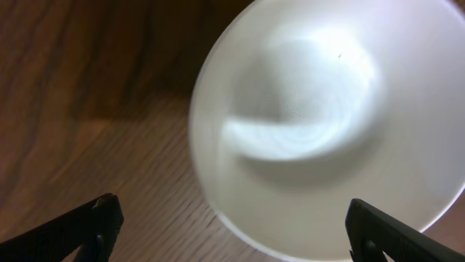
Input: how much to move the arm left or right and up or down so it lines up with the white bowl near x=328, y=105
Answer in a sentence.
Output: Before approaching the white bowl, the arm must first move 5.7 cm to the right and 2.8 cm up.
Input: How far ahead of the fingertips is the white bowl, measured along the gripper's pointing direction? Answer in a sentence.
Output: Only counting the approach direction, the white bowl is forward of the fingertip plane by 5.9 cm.
